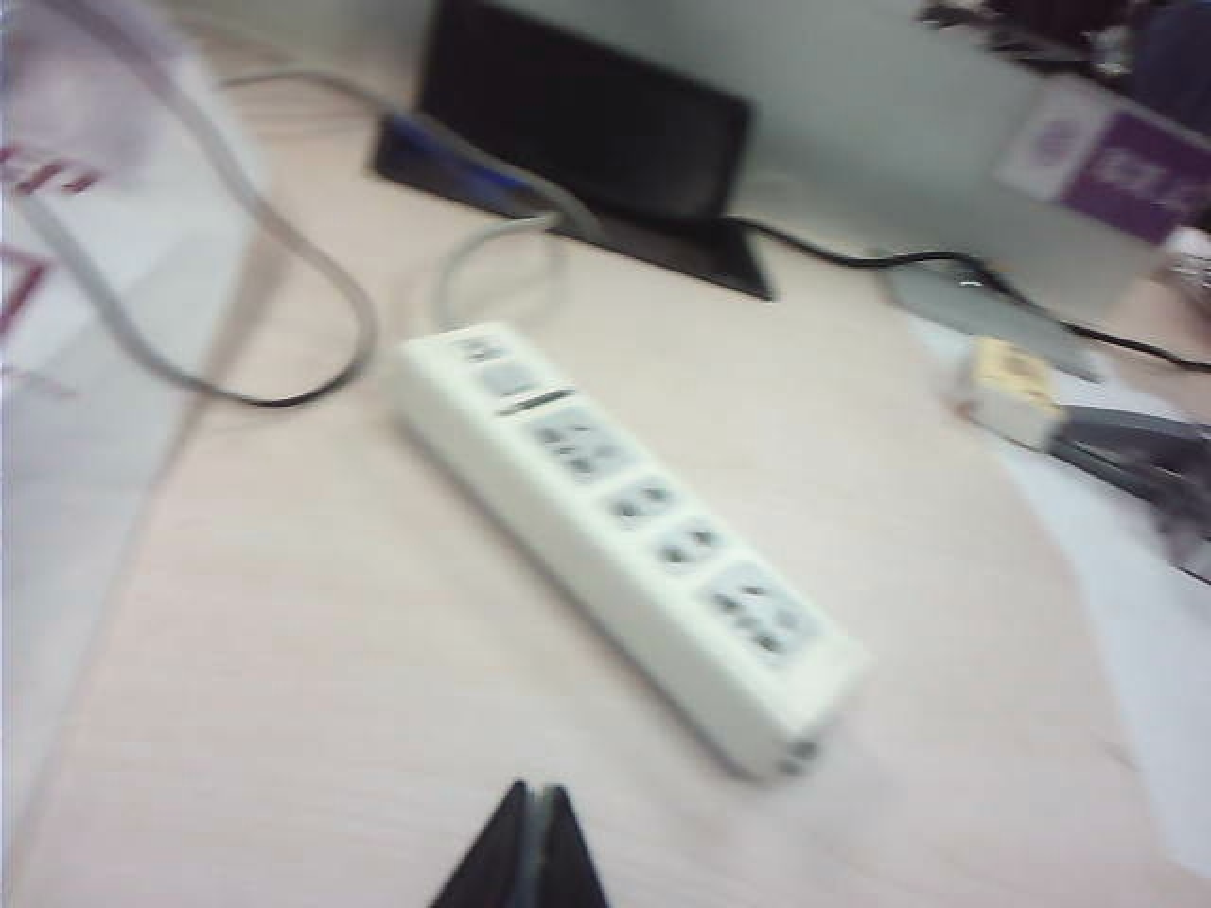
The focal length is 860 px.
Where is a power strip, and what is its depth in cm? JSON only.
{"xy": [759, 666], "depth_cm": 26.0}
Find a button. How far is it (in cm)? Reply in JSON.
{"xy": [506, 379], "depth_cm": 32.4}
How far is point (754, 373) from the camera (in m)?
0.48
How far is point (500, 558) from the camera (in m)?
0.30
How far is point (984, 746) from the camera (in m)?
0.32
